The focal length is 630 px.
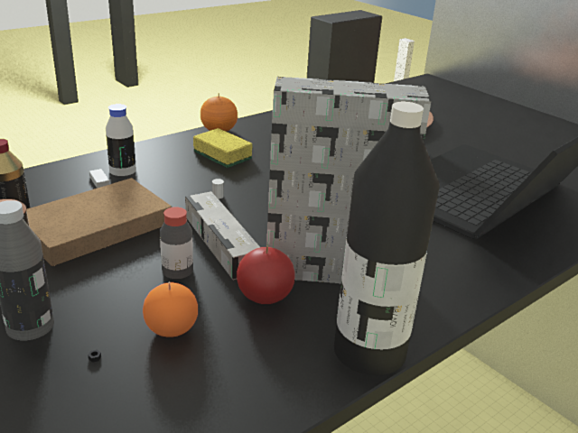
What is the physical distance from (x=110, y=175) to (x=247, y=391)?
58.5 cm

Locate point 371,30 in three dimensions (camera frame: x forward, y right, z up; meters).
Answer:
(2.675, 0.351, 0.792)

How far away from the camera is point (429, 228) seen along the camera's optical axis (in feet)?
2.147

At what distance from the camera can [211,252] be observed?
935 mm

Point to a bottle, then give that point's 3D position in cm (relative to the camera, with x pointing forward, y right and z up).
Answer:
(4, 174), at (92.8, -42.4, 6.3)

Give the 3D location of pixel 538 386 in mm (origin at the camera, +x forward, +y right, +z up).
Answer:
(1801, 710, -484)

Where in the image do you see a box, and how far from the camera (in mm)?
[95,219], 937 mm

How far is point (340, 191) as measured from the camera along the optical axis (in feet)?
2.663

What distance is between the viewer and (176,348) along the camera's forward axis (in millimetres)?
750

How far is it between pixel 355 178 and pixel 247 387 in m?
0.263

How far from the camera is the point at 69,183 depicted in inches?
43.29

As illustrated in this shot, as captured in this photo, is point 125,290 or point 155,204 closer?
point 125,290

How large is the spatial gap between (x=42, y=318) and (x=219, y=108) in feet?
2.157

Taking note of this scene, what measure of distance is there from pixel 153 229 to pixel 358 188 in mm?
444

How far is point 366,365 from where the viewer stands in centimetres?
72.4

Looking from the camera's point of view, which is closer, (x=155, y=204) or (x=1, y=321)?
(x=1, y=321)

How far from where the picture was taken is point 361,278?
67.4 cm

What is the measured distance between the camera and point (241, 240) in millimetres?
895

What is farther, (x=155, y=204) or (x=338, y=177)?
(x=155, y=204)
